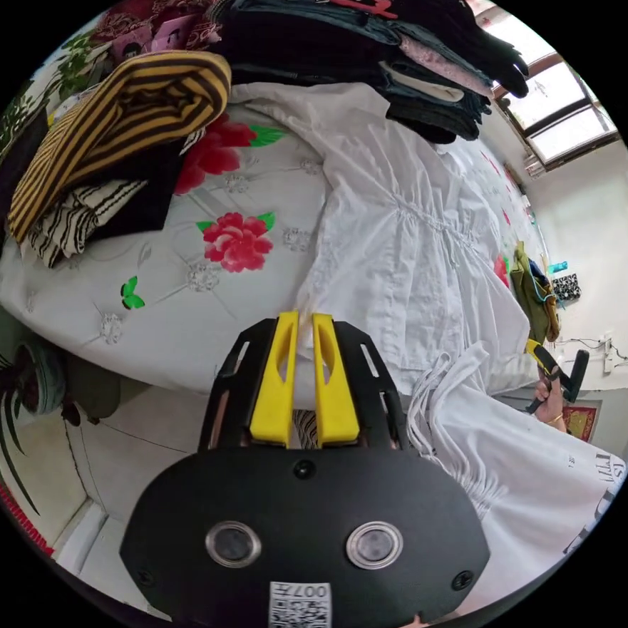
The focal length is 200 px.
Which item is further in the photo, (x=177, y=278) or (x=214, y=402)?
(x=177, y=278)

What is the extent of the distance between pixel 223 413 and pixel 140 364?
206mm

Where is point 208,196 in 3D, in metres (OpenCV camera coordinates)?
(-0.145, -0.163, 0.227)

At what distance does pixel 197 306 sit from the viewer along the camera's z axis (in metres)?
0.203

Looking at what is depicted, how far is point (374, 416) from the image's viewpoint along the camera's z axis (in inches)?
2.59

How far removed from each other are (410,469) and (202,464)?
61 mm

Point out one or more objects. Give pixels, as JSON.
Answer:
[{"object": "white dress", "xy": [406, 237]}]

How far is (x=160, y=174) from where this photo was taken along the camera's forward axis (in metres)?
0.168

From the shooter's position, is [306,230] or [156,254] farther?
[306,230]

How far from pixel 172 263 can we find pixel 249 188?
0.494ft

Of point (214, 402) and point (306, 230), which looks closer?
point (214, 402)

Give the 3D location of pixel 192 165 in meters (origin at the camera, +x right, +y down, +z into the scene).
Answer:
(-0.185, -0.228, 0.220)

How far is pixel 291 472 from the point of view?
4.5 centimetres

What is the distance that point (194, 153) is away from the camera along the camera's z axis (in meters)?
0.222

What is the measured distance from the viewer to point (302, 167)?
0.918ft

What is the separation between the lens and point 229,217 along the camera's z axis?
0.234 m

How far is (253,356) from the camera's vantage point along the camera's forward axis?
3.42 inches

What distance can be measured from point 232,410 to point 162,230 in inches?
10.13
